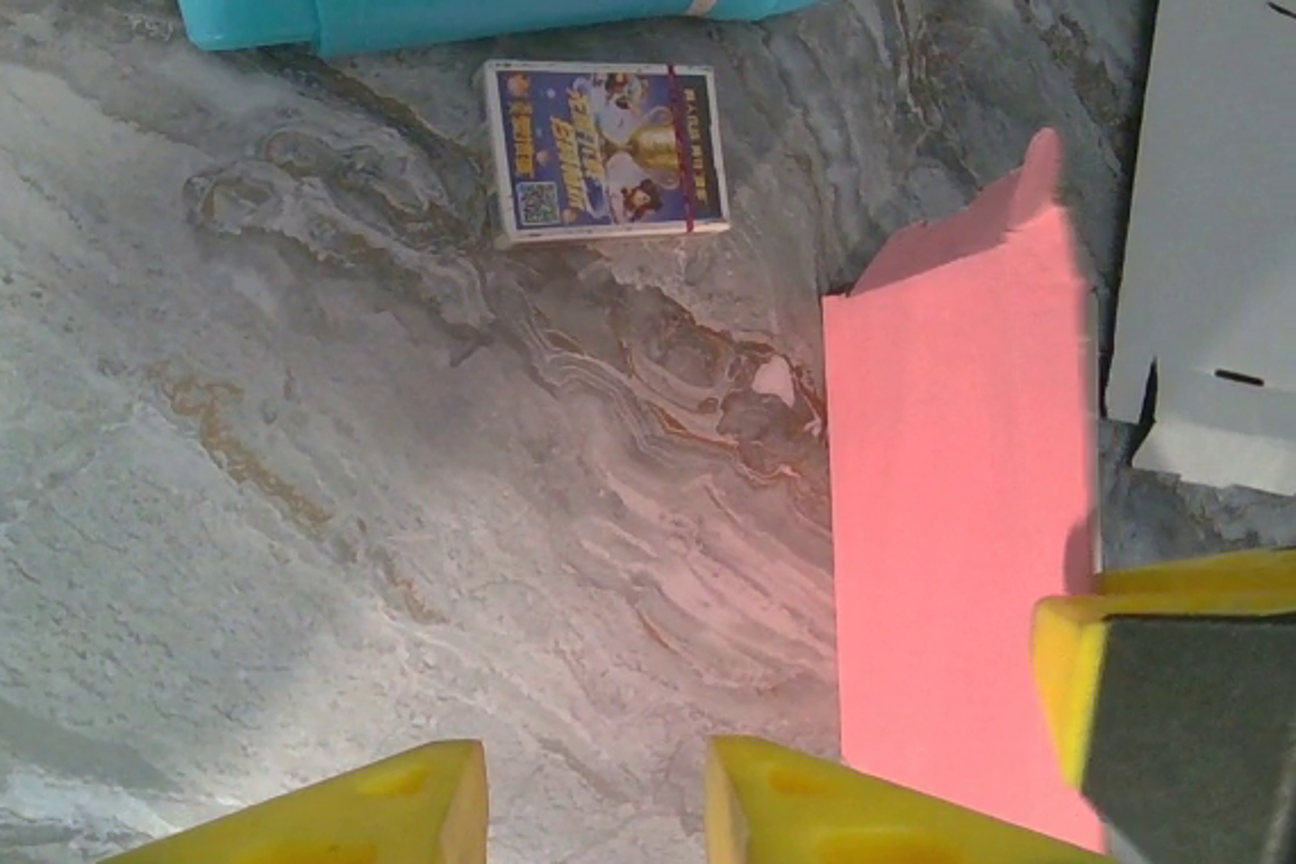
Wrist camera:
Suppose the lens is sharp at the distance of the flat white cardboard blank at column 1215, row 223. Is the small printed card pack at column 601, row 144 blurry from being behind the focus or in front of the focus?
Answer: in front of the focus
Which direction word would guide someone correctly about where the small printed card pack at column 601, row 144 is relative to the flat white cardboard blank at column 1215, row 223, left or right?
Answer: left
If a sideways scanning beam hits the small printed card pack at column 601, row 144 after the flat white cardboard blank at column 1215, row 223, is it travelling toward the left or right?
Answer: left
